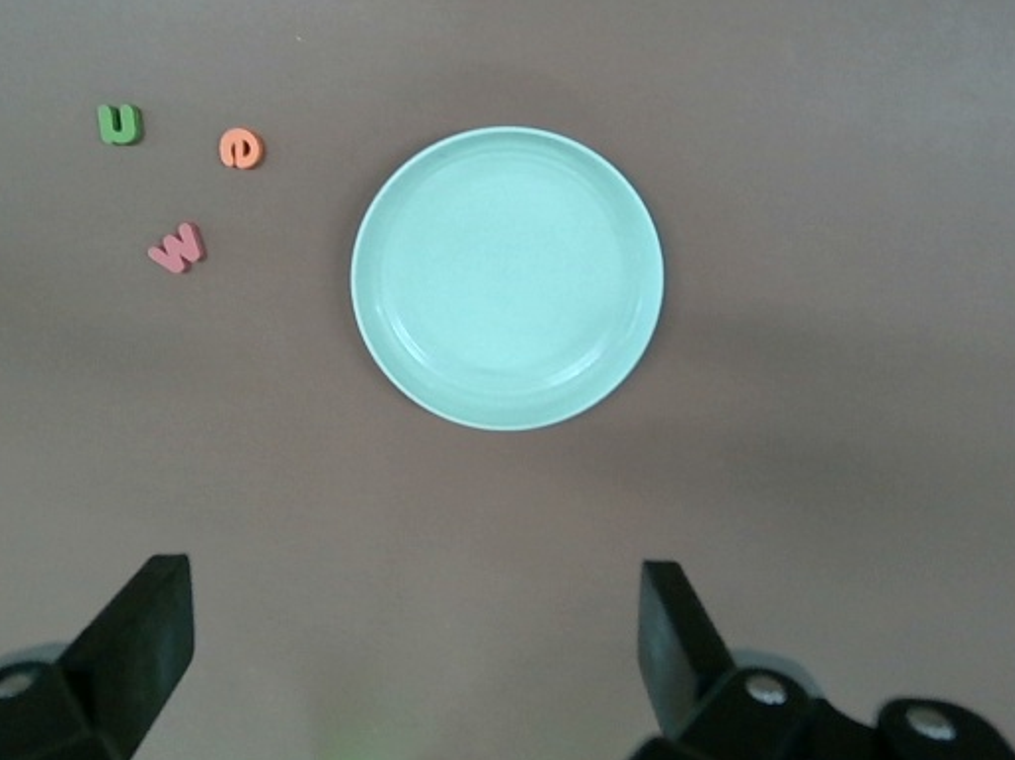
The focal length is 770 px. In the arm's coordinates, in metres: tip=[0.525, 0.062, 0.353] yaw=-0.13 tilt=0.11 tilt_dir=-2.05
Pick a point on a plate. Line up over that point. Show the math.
Plate: pixel (510, 275)
Spot straight below the gripper: (471, 273)
Gap right in the image ≈ 0.026 m
Gap up in the image ≈ -0.002 m
Image right, in the arm's axes = (cos(yaw), sin(yaw)) = (cos(-0.13), sin(-0.13)) = (0.992, -0.130)
Image up, in the arm's axes = (-sin(yaw), cos(yaw)) = (0.130, 0.992)
Move = gap right · image right + gap up · image up = 0.026 · (0.992, -0.130) + (-0.002) · (0.130, 0.992) = (0.026, -0.005) m
Goal = tip + move = (0.525, 0.062) + (0.026, -0.005) = (0.551, 0.057) m
Length of the move = √(0.026² + (-0.005)²) = 0.026 m
Already lined up (within 0.02 m)? 0.026 ≥ 0.02, so no
